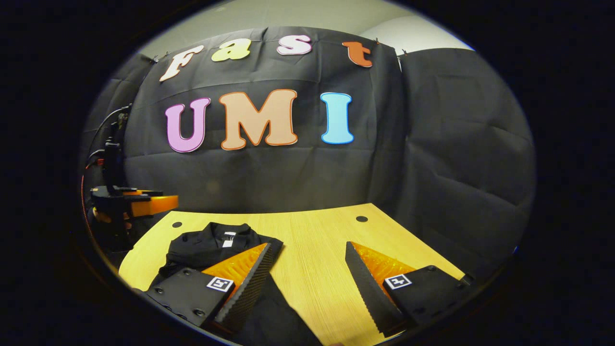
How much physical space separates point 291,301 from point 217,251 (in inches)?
11.42

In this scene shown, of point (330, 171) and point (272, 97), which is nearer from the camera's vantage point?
point (272, 97)

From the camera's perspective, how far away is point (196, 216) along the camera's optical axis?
0.613 metres

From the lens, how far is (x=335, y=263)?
1.235ft

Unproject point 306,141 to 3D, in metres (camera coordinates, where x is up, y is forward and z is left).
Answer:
(0.249, 0.708, -0.012)

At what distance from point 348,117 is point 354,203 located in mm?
536

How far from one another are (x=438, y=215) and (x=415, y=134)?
0.562 metres

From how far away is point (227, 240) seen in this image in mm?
457

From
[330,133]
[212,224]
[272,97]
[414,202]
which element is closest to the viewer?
[212,224]

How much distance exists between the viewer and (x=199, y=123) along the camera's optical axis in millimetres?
573

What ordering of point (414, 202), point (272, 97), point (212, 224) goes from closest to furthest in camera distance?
point (212, 224), point (272, 97), point (414, 202)

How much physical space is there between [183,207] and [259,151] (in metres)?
0.558

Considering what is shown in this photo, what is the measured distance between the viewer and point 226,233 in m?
0.494

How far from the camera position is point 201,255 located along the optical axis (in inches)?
14.31

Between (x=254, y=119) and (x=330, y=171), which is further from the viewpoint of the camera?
(x=330, y=171)

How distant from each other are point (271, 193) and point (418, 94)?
1091 millimetres

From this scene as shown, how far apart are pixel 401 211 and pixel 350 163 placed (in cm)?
56.7

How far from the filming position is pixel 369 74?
63.1 centimetres

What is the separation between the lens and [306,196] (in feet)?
2.611

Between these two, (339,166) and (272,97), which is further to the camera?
(339,166)

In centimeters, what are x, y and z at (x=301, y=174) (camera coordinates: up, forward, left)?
(7.7, 75.5, 0.8)

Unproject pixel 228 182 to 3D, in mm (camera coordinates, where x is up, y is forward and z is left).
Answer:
(30, 696, 359)

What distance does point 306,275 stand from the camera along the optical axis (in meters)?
0.334
